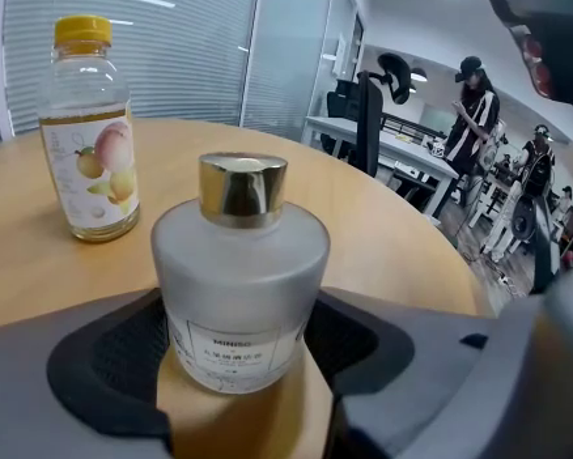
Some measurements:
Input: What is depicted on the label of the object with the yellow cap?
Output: The label depicts pieces of fruit in pink and yellow tones on a white background.
Input: What depth does the camera see the juice bottle at <88, 127> at?
Output: 71 millimetres
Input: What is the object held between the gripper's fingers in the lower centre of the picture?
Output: It is a frosted bottle with a shiny gold cap.
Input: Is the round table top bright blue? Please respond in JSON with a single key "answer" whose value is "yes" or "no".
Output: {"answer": "no"}
